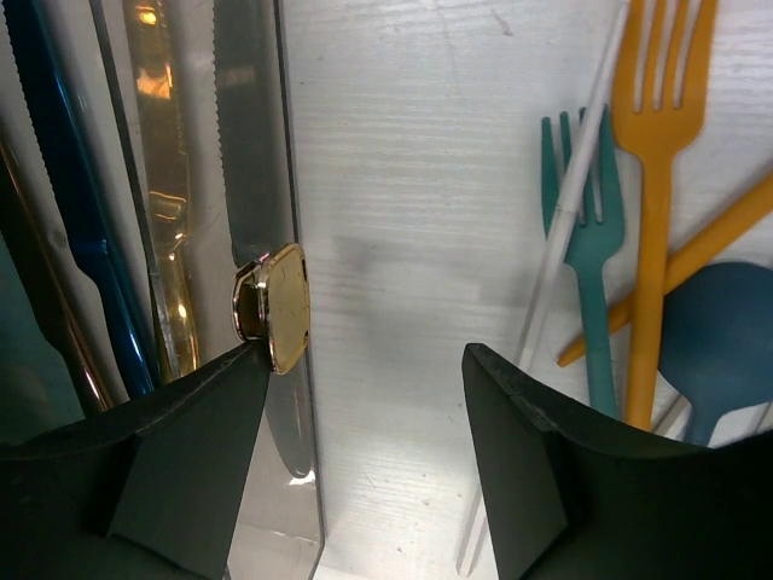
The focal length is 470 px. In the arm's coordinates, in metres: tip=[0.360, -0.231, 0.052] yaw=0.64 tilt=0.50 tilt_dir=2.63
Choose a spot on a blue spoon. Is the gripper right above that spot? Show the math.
Blue spoon: pixel (725, 338)
Spot straight below the gripper: (385, 308)
Error right in the picture ≈ 0.105 m
Error up in the picture ≈ 0.009 m (as if seen from straight overhead; perspective puts the point's pixel below the landing spot)
Picture right, in the arm's axes = (cos(yaw), sin(yaw)) = (cos(0.64), sin(0.64)) = (0.802, 0.597)
Picture up, in the arm's axes = (-sin(yaw), cos(yaw)) = (-0.597, 0.802)
Move = error right × picture right + error up × picture up = 0.105 × (0.802, 0.597) + 0.009 × (-0.597, 0.802) = (0.079, 0.070) m
Goal = tip + move = (0.360, -0.231) + (0.079, 0.070) = (0.439, -0.161) m
Distance to move = √(0.079² + 0.070²) = 0.106 m
Lined up (within 0.02 m)? 0.106 ≥ 0.02, so no
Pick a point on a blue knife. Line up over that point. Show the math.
Blue knife: pixel (87, 218)
Spot straight below the gripper: (385, 308)
Error right in the picture ≈ -0.129 m
Error up in the picture ≈ 0.026 m
Picture right, in the arm's axes = (cos(yaw), sin(yaw)) = (cos(0.64), sin(0.64)) = (0.802, 0.597)
Picture up, in the arm's axes = (-sin(yaw), cos(yaw)) = (-0.597, 0.802)
Move = error right × picture right + error up × picture up = -0.129 × (0.802, 0.597) + 0.026 × (-0.597, 0.802) = (-0.119, -0.056) m
Goal = tip + move = (0.360, -0.231) + (-0.119, -0.056) = (0.241, -0.287) m
Distance to move = √((-0.119)² + (-0.056)²) = 0.132 m
Already lined up (within 0.02 m)? 0.132 ≥ 0.02, so no
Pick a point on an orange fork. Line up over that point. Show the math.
Orange fork: pixel (658, 181)
Spot straight below the gripper: (385, 308)
Error right in the picture ≈ 0.079 m
Error up in the picture ≈ 0.052 m
Picture right, in the arm's axes = (cos(yaw), sin(yaw)) = (cos(0.64), sin(0.64)) = (0.802, 0.597)
Picture up, in the arm's axes = (-sin(yaw), cos(yaw)) = (-0.597, 0.802)
Move = error right × picture right + error up × picture up = 0.079 × (0.802, 0.597) + 0.052 × (-0.597, 0.802) = (0.032, 0.089) m
Goal = tip + move = (0.360, -0.231) + (0.032, 0.089) = (0.392, -0.142) m
Distance to move = √(0.032² + 0.089²) = 0.095 m
Already lined up (within 0.02 m)? 0.095 ≥ 0.02, so no
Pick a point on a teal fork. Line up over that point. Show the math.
Teal fork: pixel (588, 242)
Spot straight below the gripper: (385, 308)
Error right in the picture ≈ 0.064 m
Error up in the picture ≈ 0.033 m
Picture right, in the arm's axes = (cos(yaw), sin(yaw)) = (cos(0.64), sin(0.64)) = (0.802, 0.597)
Picture up, in the arm's axes = (-sin(yaw), cos(yaw)) = (-0.597, 0.802)
Move = error right × picture right + error up × picture up = 0.064 × (0.802, 0.597) + 0.033 × (-0.597, 0.802) = (0.032, 0.065) m
Goal = tip + move = (0.360, -0.231) + (0.032, 0.065) = (0.392, -0.166) m
Distance to move = √(0.032² + 0.065²) = 0.072 m
Already lined up (within 0.02 m)? 0.072 ≥ 0.02, so no
